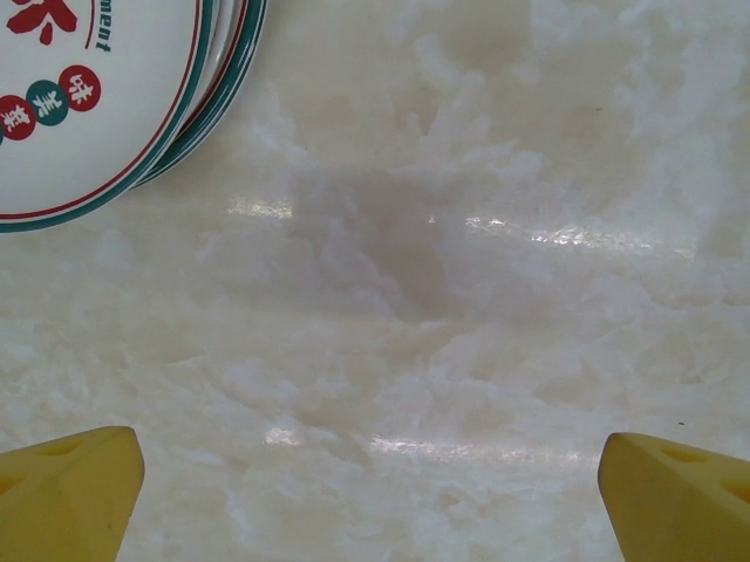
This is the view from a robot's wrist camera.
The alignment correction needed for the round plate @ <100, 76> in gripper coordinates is 4.1 inches left and 2.6 inches up.
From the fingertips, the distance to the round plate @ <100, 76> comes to 6.9 inches.
